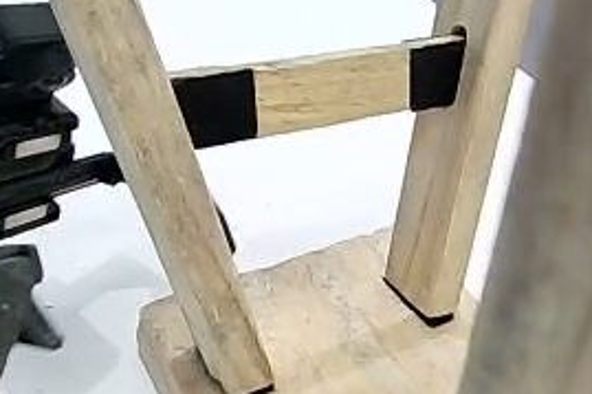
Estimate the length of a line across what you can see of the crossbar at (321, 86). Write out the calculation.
Actual size ≈ 2.5 cm
Endpoints: (317, 55), (327, 127)
Apparent size = √((327 − 317)² + (127 − 55)²) = 73 px
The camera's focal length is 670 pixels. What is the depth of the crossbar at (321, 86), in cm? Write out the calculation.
Depth = focal length × actual size / apparent size = 670 × 2.5 / 73 = 22.9 cm
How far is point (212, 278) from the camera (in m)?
0.22
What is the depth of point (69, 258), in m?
0.34
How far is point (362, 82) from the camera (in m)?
0.24
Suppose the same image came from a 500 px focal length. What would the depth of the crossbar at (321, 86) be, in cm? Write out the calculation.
Depth = focal length × actual size / apparent size = 500 × 2.5 / 73 = 17.1 cm
